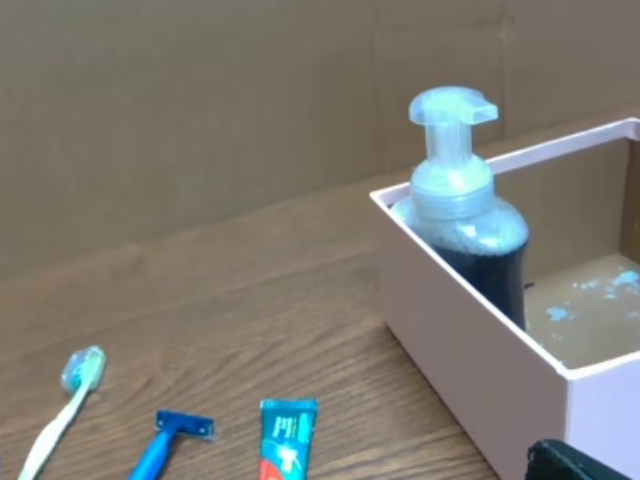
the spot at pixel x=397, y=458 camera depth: 30.0 cm
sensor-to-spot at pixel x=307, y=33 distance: 55.6 cm
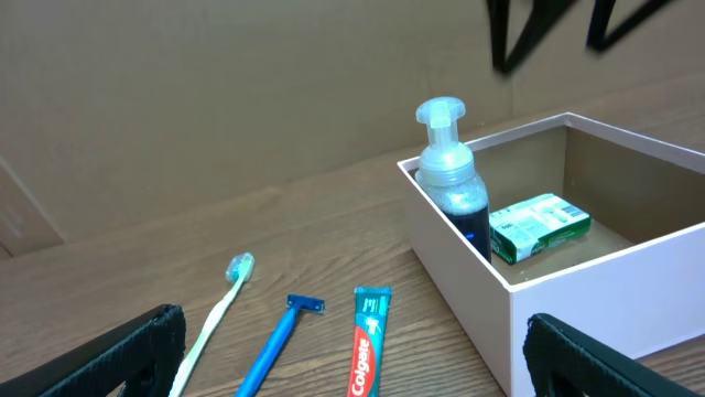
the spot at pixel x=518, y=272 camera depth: 32.6 cm
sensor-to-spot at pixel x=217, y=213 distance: 57.6 cm
